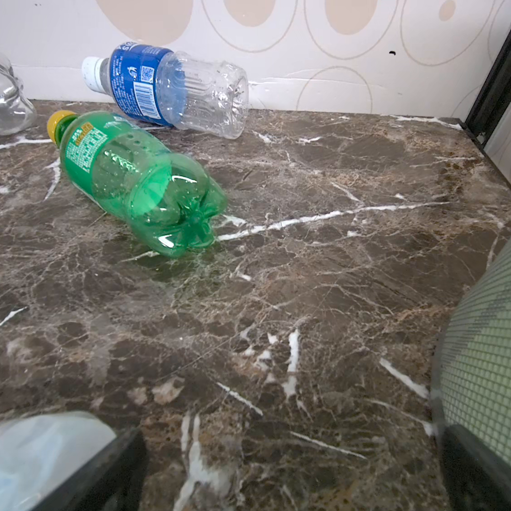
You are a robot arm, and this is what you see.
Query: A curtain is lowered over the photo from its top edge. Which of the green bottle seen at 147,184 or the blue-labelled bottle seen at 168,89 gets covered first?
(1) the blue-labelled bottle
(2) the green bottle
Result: (1)
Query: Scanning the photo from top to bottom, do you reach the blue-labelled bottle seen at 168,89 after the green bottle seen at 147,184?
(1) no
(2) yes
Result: (1)
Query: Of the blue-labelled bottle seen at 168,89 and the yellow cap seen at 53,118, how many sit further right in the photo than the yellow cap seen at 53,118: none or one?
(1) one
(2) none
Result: (1)
